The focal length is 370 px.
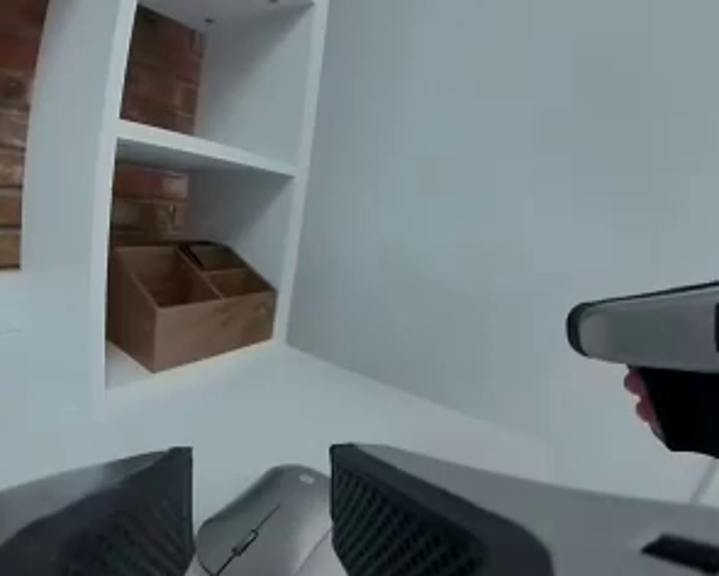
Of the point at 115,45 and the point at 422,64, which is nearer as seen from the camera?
the point at 115,45

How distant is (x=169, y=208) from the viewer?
2.051 ft

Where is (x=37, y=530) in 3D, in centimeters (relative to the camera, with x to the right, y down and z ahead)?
(-5.1, 4.3, 4.1)

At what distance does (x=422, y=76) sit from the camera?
71.8 cm

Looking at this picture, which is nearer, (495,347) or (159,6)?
(159,6)

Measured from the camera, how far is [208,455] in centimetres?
26.5

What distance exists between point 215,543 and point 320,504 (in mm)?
73

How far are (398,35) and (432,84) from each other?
0.481 ft

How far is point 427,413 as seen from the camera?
426 millimetres

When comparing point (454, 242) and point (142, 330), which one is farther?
point (454, 242)

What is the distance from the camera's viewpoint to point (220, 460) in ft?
0.869

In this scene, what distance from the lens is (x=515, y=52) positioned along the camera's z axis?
63.7cm

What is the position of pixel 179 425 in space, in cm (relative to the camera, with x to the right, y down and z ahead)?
(-15.3, 12.5, 28.7)

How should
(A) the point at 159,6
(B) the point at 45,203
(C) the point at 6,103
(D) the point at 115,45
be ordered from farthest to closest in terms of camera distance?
(A) the point at 159,6, (C) the point at 6,103, (B) the point at 45,203, (D) the point at 115,45

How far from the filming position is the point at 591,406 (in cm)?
64.8

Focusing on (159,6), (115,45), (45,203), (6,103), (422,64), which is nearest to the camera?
(115,45)

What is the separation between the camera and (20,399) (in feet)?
0.786

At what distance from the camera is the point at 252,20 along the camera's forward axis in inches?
18.36

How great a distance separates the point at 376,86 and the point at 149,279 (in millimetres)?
636

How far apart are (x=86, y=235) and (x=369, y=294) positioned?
626 mm

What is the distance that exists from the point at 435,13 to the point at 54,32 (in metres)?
0.718

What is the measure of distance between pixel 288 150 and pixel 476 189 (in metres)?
0.395

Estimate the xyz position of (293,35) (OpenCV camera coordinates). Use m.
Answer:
(-0.076, -0.352, 0.445)
